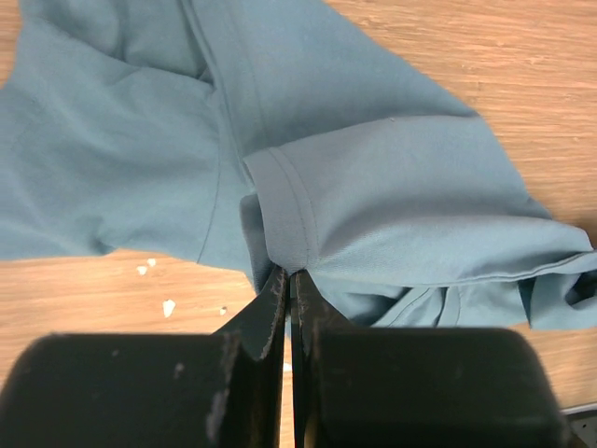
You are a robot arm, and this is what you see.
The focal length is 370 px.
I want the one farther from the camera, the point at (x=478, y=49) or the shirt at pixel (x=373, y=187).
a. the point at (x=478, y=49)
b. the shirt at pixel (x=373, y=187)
a
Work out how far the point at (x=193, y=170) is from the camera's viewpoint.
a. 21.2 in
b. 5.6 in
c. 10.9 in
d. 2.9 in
c
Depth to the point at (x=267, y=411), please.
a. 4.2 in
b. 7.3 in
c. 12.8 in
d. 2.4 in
d
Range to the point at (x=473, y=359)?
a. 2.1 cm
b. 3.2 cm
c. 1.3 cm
b
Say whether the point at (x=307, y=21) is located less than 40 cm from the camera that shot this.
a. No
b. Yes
b
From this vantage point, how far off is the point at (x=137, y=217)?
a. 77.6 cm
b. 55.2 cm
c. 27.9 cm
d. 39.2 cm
c
